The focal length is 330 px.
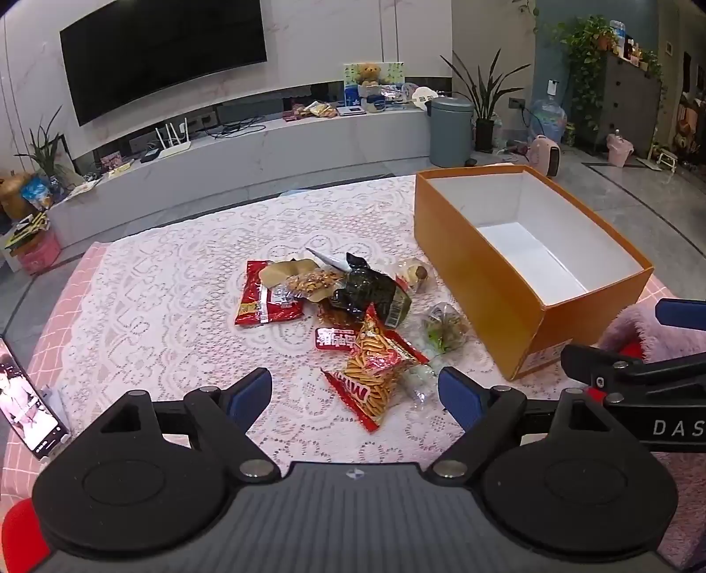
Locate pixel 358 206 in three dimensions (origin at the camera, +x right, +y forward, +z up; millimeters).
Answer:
(10, 599, 164)

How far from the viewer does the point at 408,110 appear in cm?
161.6

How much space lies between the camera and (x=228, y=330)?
1.289ft

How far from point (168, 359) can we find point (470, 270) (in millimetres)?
380

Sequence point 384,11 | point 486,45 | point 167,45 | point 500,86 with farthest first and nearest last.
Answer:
point 500,86 → point 486,45 → point 384,11 → point 167,45

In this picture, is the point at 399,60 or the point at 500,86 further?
the point at 500,86

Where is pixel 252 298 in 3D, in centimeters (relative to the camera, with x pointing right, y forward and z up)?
(-12.9, 40.6, -0.5)

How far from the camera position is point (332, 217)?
1.893 ft

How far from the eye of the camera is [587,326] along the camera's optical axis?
28.9cm

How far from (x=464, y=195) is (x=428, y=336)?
0.255 meters

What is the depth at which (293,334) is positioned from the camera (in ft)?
1.259

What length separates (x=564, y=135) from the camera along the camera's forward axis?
2.056 meters

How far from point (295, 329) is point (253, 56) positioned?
1.660 metres

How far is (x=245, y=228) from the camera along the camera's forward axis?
0.574 meters

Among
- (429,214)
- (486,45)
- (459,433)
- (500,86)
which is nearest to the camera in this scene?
(459,433)

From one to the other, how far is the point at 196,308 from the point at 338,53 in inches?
69.55

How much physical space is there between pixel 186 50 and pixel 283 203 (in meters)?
1.423

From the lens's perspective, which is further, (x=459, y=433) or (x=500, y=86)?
(x=500, y=86)

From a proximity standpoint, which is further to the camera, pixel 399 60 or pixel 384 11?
pixel 399 60

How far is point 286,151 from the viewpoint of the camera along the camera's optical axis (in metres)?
1.615

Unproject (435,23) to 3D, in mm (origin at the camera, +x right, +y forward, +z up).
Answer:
(502, 1459, 1657)

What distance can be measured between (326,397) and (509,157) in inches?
81.45

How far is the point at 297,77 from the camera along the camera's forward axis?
5.114ft
